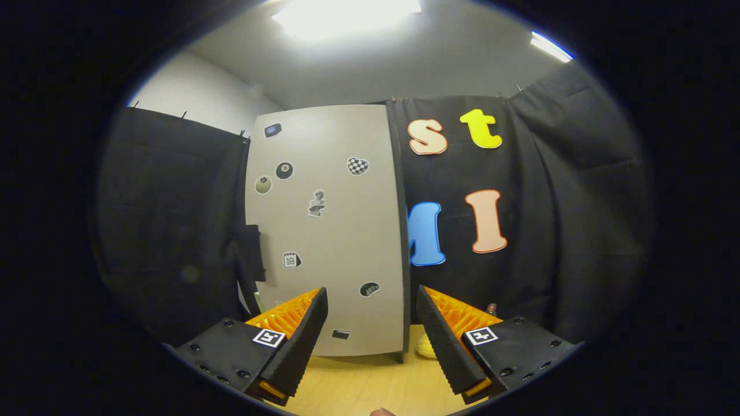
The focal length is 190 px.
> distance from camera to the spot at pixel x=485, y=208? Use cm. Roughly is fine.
64 cm
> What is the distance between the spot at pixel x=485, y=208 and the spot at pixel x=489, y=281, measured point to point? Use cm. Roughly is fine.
33 cm
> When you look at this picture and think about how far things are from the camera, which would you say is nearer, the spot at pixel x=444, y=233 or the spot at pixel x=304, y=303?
The spot at pixel x=304, y=303
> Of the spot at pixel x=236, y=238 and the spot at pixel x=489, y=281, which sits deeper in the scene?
The spot at pixel x=236, y=238
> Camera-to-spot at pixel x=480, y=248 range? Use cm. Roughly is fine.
64 cm
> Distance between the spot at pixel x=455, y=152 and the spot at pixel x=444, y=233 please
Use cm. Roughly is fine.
38 cm
